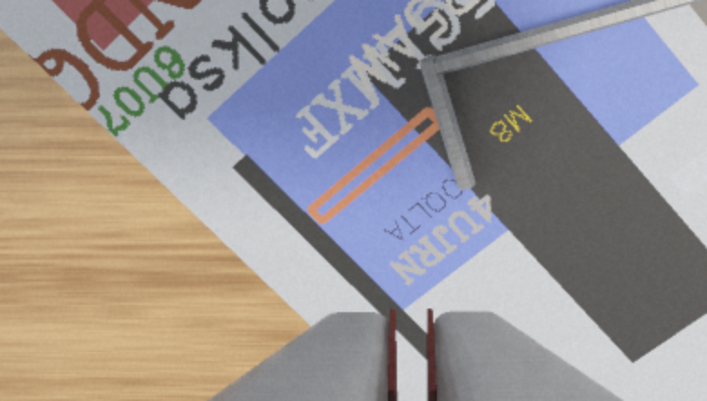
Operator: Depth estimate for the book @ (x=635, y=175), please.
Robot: Around 0.183m
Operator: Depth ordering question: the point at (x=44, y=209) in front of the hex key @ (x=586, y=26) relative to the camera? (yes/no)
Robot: No
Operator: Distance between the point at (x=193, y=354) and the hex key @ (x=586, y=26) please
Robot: Around 0.121m
